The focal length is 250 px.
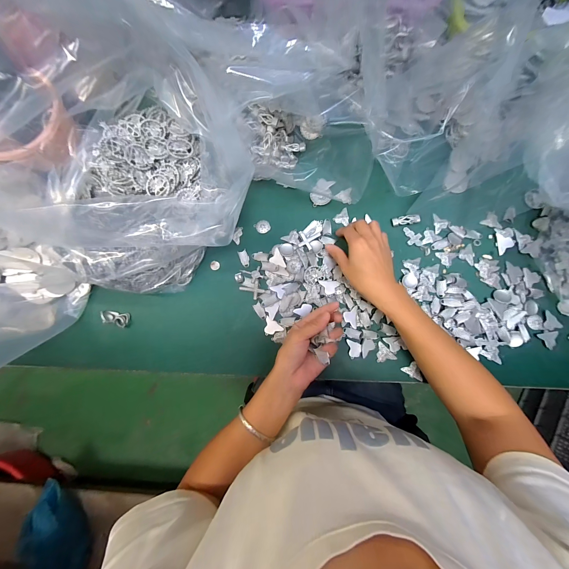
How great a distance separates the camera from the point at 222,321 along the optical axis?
16.31 inches

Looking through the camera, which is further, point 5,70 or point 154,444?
point 154,444

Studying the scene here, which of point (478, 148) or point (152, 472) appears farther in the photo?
point (152, 472)

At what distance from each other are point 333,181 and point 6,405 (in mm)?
1618

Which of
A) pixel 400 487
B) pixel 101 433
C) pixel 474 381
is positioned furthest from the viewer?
pixel 101 433

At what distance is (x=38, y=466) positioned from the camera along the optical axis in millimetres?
993

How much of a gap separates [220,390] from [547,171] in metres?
1.223

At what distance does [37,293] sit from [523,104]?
787mm

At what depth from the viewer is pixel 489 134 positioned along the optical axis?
40.3 cm

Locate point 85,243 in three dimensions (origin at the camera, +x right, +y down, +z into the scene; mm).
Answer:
(-243, -50, 303)

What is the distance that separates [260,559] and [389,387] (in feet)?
1.262

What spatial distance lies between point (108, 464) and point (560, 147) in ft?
5.215

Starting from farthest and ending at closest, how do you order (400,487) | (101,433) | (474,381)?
(101,433), (474,381), (400,487)

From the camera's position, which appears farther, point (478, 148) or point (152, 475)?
point (152, 475)

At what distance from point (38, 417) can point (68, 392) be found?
7.03 inches

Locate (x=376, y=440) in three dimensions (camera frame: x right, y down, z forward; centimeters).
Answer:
(9.2, 15.6, 24.9)

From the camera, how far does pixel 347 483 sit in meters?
0.208

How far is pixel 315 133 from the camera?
43.9 centimetres

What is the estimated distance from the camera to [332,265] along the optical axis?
413 millimetres

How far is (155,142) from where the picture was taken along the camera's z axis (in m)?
0.346

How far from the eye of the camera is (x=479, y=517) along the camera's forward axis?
0.622 feet

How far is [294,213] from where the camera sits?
1.410 feet

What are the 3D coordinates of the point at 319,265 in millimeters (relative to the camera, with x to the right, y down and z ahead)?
(58, -32, 414)
